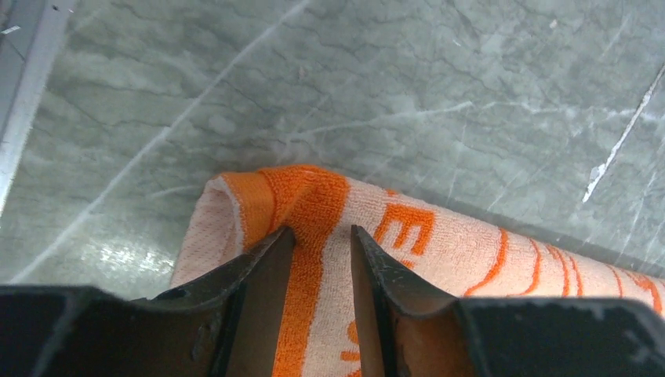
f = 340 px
[request] lateral offset of the towel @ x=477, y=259 from the gripper fingers?
A. right by 81 mm B. left by 81 mm
[reply] A.
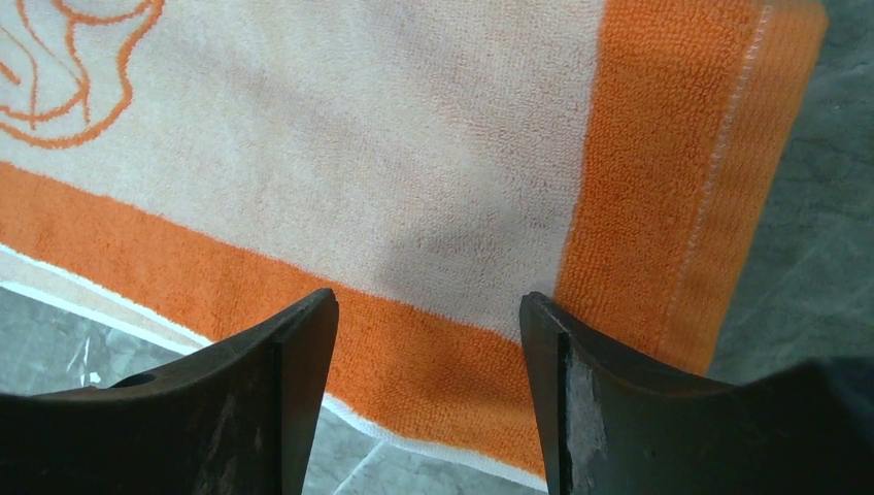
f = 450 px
[request] lateral offset of the towel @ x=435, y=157 from the gripper fingers, in mm?
[reply] right by 2 mm
